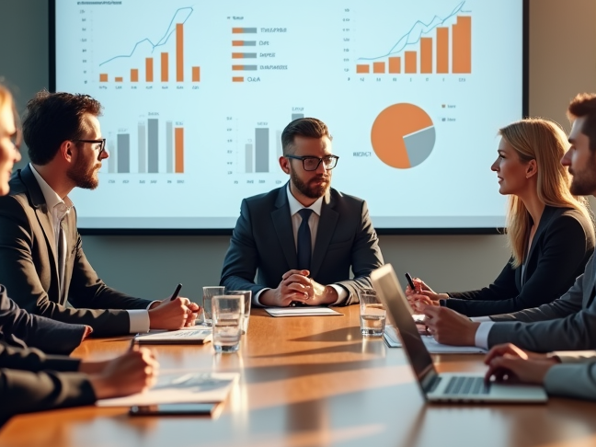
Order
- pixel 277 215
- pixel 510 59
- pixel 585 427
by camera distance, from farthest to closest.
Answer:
pixel 510 59 → pixel 277 215 → pixel 585 427

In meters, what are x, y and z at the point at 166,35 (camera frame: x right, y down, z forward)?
(-0.72, -1.02, 4.98)

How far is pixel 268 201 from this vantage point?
4.09 metres

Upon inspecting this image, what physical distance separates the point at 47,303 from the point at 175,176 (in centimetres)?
213

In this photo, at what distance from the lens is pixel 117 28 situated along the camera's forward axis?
4.98m

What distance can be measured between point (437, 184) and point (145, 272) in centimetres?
167

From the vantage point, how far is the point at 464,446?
5.01 feet

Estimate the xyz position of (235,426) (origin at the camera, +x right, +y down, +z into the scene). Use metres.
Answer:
(-0.11, 0.36, 1.66)

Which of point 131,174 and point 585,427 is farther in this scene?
point 131,174

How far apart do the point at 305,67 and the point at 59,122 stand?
1.92 meters

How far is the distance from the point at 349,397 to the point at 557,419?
42 centimetres

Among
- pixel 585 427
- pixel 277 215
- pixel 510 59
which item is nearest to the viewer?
pixel 585 427

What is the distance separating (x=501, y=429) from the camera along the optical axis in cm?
163

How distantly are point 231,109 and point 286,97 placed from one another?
0.31 meters

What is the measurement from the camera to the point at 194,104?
500 centimetres

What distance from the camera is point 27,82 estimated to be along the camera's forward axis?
4986 millimetres

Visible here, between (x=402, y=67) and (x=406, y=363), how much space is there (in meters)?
2.97

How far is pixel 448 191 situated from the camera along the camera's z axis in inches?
198

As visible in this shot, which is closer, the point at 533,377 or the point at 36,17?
the point at 533,377

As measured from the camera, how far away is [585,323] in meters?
2.47

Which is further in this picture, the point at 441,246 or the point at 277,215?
the point at 441,246

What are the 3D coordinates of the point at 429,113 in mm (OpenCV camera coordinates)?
(718, -602, 5029)

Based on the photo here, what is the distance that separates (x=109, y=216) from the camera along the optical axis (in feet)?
16.4
